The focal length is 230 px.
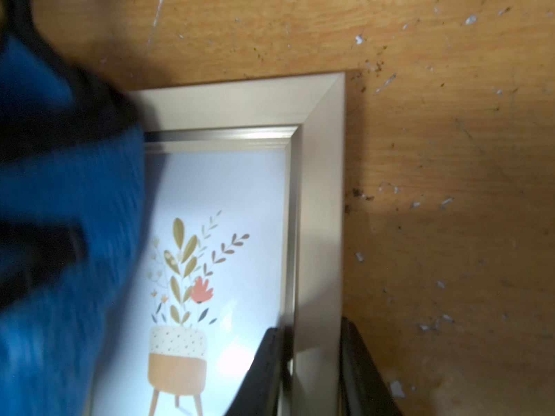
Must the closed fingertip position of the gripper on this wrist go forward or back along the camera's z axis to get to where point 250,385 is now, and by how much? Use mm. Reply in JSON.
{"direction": "back", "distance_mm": 31}

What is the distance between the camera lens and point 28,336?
0.076 metres

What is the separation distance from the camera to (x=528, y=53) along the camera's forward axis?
0.087 m

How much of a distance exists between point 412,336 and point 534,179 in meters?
0.075

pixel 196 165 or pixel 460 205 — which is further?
pixel 196 165

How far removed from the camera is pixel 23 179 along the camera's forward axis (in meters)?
0.077

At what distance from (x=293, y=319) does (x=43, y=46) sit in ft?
0.397

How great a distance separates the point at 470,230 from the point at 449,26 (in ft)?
0.274

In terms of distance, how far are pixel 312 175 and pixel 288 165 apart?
14 mm

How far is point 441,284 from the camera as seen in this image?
8.8cm

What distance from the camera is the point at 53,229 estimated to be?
0.272 ft

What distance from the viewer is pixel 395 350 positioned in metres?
0.090

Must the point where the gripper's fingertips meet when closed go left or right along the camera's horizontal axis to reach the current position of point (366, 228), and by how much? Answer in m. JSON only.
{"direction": "right", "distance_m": 0.025}

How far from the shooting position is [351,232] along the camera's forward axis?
0.325 ft

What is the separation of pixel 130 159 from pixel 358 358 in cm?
11.4

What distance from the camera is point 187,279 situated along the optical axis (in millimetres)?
112

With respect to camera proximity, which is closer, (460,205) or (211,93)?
(460,205)

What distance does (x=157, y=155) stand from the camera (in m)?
0.122

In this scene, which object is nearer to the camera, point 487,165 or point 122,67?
point 487,165

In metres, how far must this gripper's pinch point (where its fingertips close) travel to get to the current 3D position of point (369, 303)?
0.029

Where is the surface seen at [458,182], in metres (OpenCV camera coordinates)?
(0.075, -0.010, 0.090)

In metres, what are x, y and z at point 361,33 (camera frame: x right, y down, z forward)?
(0.040, -0.077, 0.106)

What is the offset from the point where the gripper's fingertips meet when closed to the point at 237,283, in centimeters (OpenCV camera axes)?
(-3.1, -2.0, 1.1)

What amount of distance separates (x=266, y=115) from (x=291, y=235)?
0.049m

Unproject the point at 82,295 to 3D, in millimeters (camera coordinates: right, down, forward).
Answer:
(-69, 29, 90)
